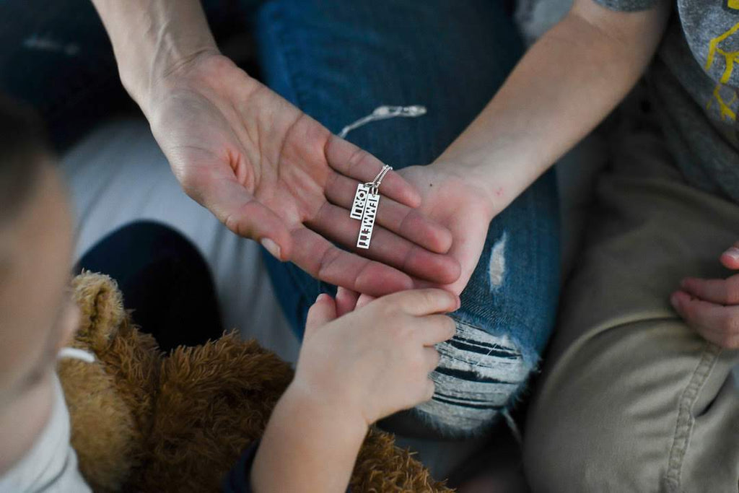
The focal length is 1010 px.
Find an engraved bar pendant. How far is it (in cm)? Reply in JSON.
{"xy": [368, 220], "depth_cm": 55.0}
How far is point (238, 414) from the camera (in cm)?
53.0
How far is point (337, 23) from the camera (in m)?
0.68
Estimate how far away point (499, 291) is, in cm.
57.5
